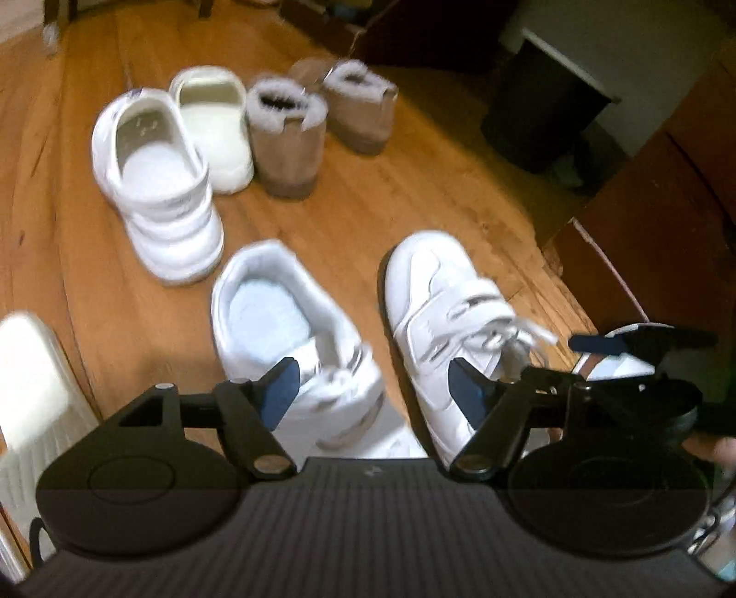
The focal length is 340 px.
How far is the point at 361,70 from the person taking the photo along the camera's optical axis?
422mm

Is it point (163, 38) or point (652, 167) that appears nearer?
point (652, 167)

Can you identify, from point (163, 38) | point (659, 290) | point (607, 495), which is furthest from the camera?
point (163, 38)

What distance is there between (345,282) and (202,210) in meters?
0.150

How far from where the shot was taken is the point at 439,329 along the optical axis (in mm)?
273

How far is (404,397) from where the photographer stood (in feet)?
0.942

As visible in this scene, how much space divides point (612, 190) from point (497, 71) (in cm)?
74.2

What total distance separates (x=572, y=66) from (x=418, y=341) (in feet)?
1.659

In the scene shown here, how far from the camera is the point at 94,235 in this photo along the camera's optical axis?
253mm

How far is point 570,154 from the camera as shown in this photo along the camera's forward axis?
596mm

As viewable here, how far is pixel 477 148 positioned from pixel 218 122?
0.446 meters

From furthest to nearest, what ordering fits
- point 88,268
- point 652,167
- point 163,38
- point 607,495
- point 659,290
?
point 163,38 > point 659,290 > point 652,167 > point 88,268 > point 607,495

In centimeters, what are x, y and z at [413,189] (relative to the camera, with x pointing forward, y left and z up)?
(44.1, -5.3, 12.8)

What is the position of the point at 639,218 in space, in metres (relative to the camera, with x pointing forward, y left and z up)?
(0.330, -0.337, 0.085)

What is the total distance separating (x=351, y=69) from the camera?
41.5 cm

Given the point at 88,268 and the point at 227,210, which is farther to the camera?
the point at 227,210

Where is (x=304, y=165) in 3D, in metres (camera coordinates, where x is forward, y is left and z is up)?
(0.333, 0.072, 0.125)

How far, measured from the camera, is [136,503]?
4.0 centimetres

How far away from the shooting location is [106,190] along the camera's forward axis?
0.243 meters

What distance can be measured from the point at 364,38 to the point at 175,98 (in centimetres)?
42.9

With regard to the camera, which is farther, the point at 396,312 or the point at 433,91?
the point at 433,91

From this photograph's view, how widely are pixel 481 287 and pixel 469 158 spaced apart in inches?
14.20

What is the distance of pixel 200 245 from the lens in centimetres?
25.2
